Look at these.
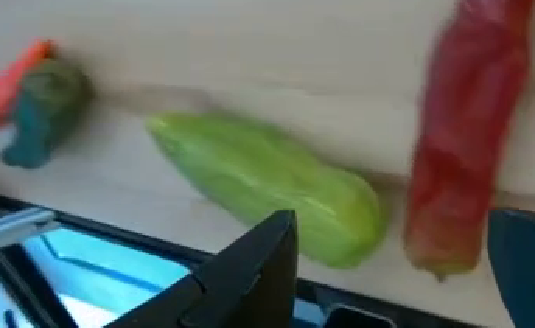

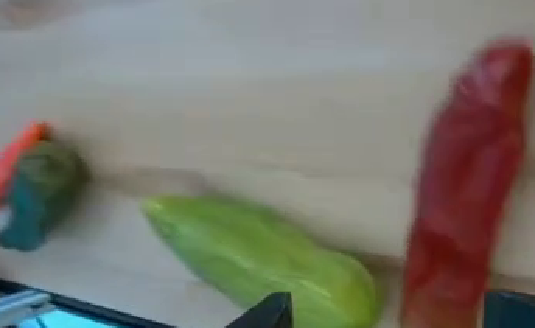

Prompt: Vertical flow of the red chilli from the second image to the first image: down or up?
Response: Up.

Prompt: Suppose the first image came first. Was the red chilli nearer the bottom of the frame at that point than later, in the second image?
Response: No.

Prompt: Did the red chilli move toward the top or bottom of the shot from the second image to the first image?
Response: Top.

